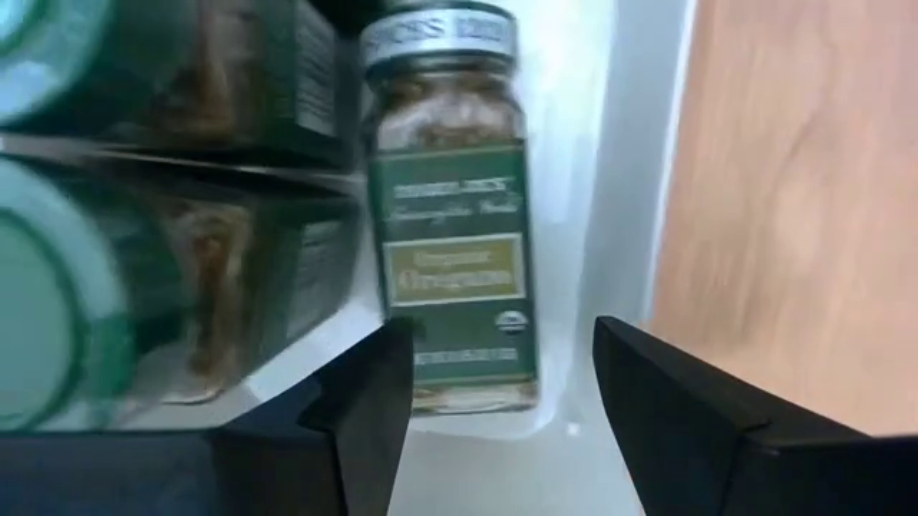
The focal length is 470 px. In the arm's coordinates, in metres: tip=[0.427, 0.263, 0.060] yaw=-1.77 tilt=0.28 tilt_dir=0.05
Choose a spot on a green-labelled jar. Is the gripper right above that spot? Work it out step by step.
Green-labelled jar: pixel (452, 244)
Where the gripper would land: (505, 333)
Error right in the picture ≈ -0.013 m
Error up in the picture ≈ 0.023 m
Picture right, in the arm's axes = (cos(yaw), sin(yaw)) = (cos(-1.77), sin(-1.77)) = (-0.198, -0.980)
Picture up, in the arm's axes = (-sin(yaw), cos(yaw)) = (0.980, -0.198)
Move = error right × picture right + error up × picture up = -0.013 × (-0.198, -0.980) + 0.023 × (0.980, -0.198) = (0.025, 0.008) m
Target = tip + move = (0.427, 0.263) + (0.025, 0.008) = (0.452, 0.271) m
Length of the move = √(0.025² + 0.008²) = 0.026 m
Lined up (within 0.02 m)? 0.026 ≥ 0.02, so no
